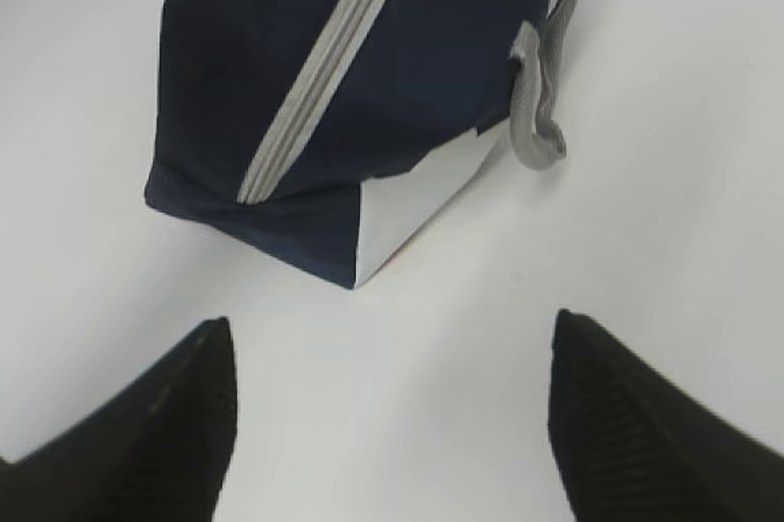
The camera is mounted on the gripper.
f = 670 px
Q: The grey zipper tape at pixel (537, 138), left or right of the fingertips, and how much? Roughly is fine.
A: Right 0.08 meters
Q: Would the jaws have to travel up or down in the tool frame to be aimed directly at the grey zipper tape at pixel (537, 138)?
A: Down
